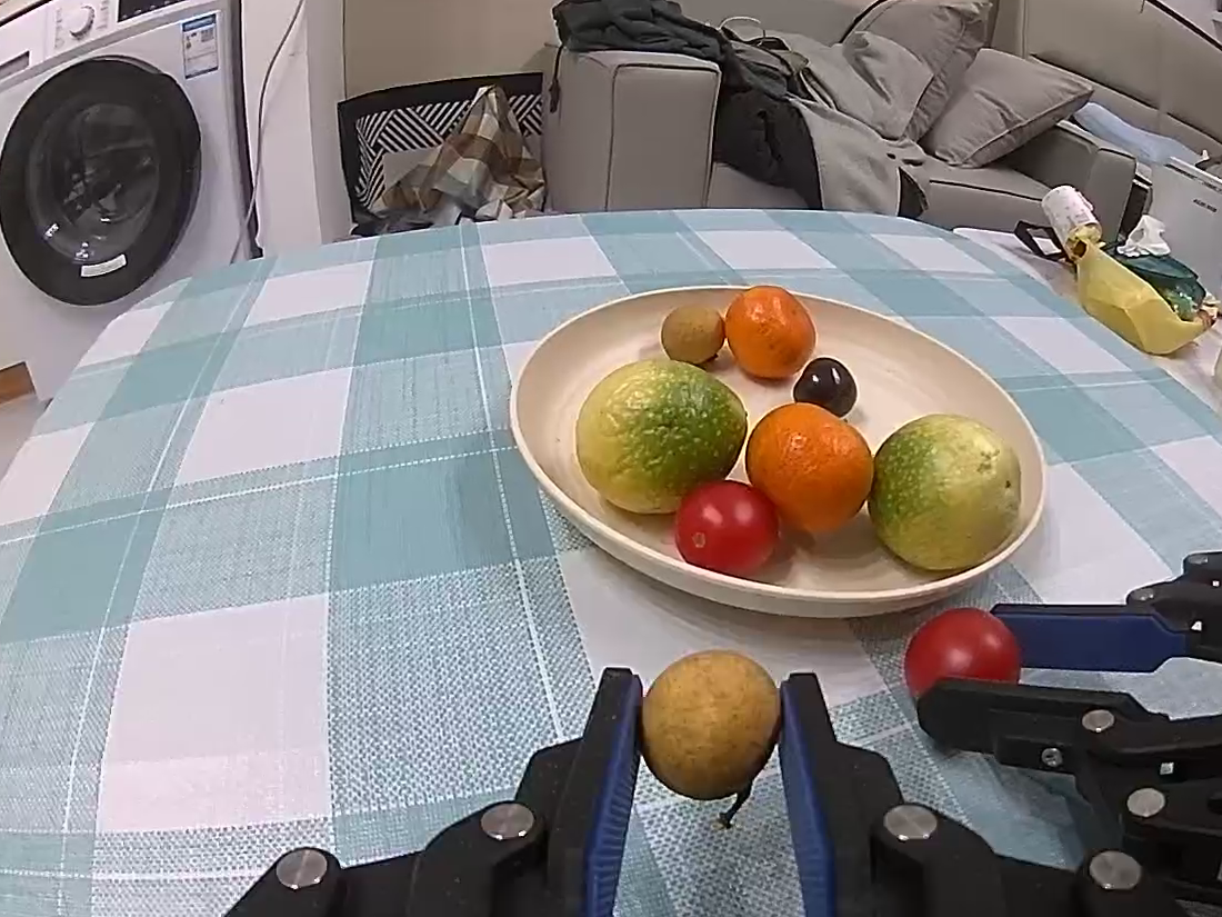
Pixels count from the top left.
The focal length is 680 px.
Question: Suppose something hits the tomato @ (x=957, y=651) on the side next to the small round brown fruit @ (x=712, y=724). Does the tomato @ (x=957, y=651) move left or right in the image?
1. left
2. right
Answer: 2. right

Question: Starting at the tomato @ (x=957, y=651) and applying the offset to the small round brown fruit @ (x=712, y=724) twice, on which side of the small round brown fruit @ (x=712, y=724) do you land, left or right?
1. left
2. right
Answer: 1. left

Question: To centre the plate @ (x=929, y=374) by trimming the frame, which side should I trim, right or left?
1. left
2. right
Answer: 1. left

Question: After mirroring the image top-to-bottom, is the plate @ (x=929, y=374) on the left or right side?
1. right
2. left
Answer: 1. right

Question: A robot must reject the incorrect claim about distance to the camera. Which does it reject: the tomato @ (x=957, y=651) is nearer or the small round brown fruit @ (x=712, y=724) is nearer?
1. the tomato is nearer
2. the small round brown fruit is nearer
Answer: 1. the tomato is nearer

